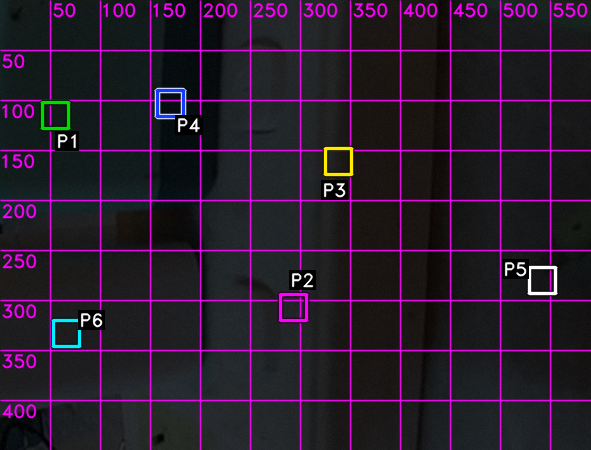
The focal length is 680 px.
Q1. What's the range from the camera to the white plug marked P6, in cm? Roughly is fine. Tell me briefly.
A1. That's 11 cm.

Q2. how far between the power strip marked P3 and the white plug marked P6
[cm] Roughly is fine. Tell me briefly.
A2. Just about 6 cm.

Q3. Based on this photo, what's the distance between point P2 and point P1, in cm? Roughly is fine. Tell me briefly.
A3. I get 5 cm.

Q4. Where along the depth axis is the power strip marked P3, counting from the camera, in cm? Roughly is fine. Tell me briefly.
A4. Maybe 11 cm.

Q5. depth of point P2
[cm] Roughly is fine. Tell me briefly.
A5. Point P2 sits about 11 cm away.

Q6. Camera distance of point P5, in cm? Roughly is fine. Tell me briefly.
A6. I'd estimate 11 cm.

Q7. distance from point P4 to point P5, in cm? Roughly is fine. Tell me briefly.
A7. roughly 7 cm

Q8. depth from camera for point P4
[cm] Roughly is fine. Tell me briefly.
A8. Estimated at 12 cm.

